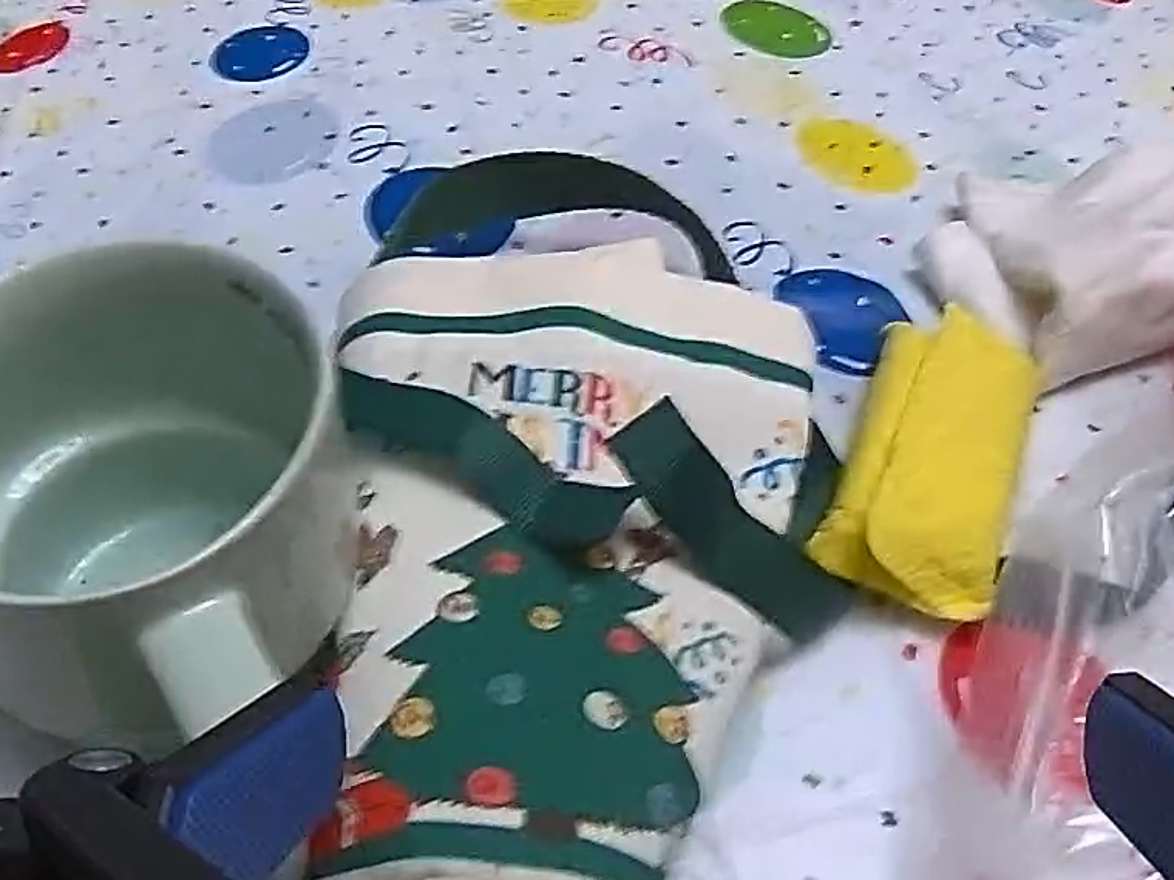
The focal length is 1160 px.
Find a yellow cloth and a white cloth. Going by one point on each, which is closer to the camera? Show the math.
Yellow cloth: at (921, 513), depth ~ 23.8 cm
White cloth: at (1100, 269), depth ~ 30.2 cm
Depths: 23.8 < 30.2
Closer: yellow cloth
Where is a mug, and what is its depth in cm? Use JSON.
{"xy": [105, 477], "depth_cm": 21.3}
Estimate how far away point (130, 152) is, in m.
0.336
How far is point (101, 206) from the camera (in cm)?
31.5
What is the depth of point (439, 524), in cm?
20.5
